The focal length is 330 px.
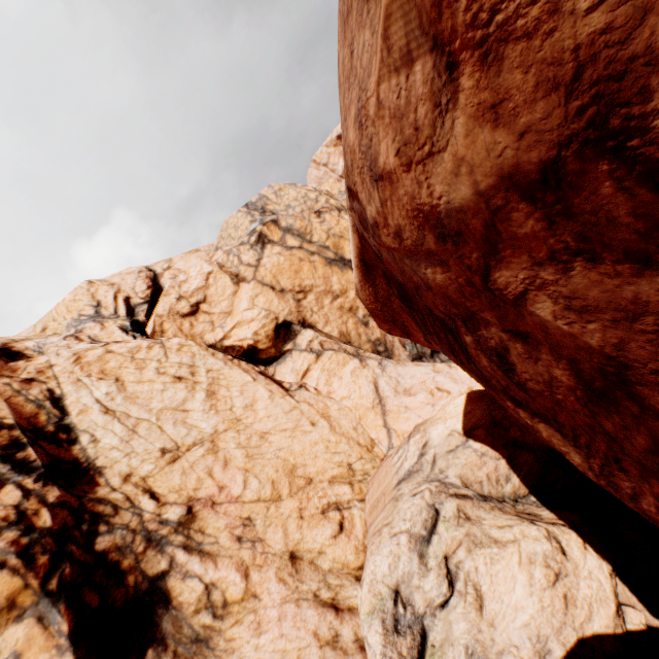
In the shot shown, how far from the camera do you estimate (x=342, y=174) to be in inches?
1692

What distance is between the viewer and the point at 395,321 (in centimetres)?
600

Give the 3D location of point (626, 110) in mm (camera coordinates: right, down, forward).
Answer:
(1042, -767, 1155)

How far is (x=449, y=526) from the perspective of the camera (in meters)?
9.53

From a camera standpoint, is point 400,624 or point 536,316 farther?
point 400,624

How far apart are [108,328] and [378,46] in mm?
25067

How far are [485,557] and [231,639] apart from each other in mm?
8359

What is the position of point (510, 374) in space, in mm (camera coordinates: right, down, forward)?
(1759, 436, 3207)

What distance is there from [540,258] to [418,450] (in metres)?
11.1

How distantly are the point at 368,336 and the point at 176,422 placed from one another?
13519mm

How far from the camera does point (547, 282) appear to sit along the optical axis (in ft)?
6.49

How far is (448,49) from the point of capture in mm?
1564

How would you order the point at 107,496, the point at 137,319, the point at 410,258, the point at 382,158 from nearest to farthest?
the point at 382,158 → the point at 410,258 → the point at 107,496 → the point at 137,319

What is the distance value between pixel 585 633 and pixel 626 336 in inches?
423

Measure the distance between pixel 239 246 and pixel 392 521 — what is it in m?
21.3

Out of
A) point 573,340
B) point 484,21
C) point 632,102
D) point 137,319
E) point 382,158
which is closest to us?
point 632,102

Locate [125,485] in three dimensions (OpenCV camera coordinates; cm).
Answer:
(-818, 624, 1318)

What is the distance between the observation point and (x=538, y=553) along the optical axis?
27.9 feet

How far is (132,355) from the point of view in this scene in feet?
60.9

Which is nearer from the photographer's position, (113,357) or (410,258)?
(410,258)

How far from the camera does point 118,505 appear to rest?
39.8 ft

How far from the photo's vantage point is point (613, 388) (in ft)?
7.00

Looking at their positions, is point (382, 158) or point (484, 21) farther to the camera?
point (382, 158)
